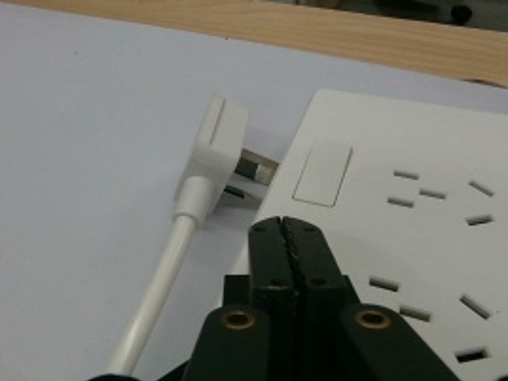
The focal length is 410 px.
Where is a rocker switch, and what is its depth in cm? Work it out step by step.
Location: (323, 175)
Edges: (303, 165), (342, 179)
Span in the image = √((342 − 303)² + (179 − 165)²) = 41 px
Real span ≈ 1.4 cm
Distance from the camera = focal length × real span / span in the image = 410 × 1.4 / 41 = 14.0 cm
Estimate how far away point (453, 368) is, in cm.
9.8
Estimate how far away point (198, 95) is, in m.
0.22
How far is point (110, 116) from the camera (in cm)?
21.3
